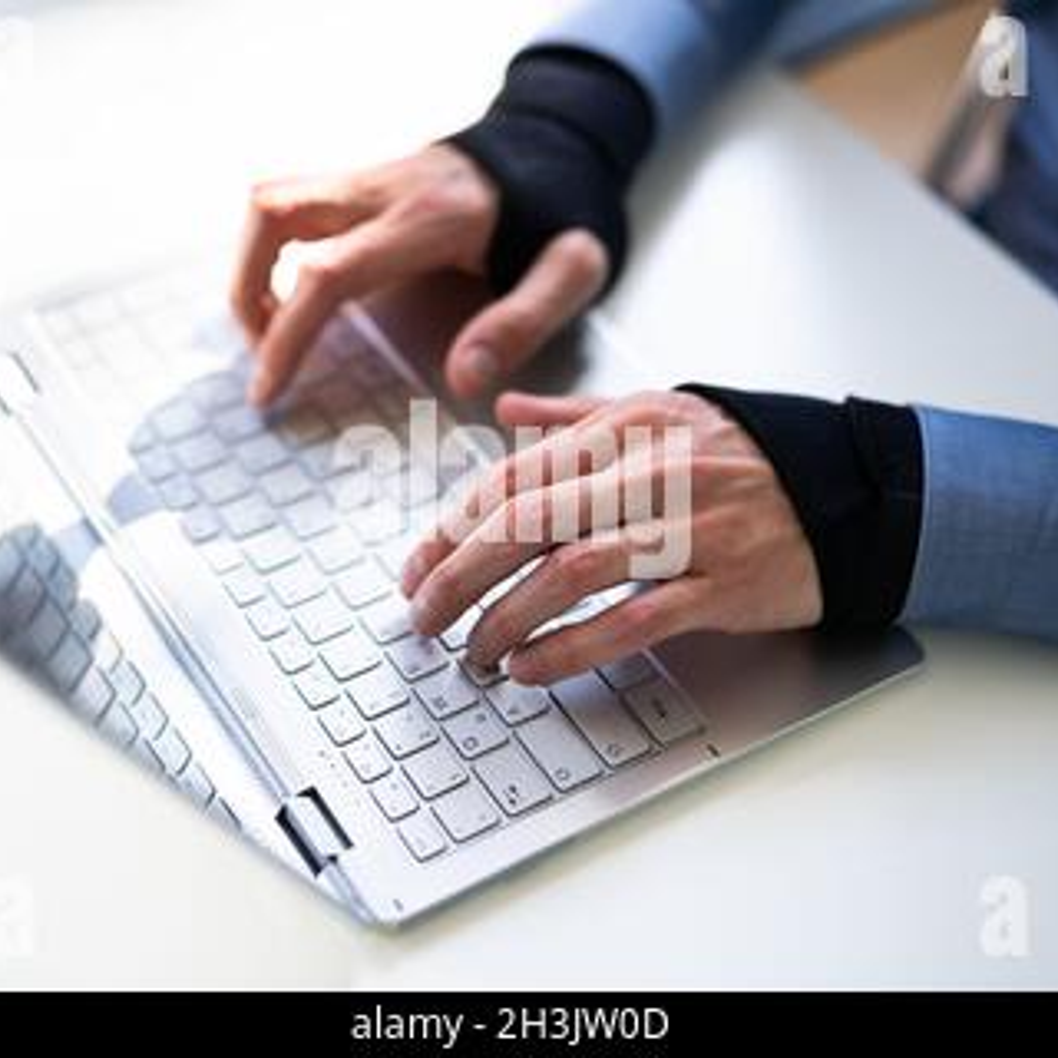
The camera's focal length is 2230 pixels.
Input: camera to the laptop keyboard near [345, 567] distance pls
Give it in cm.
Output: 83.0 cm
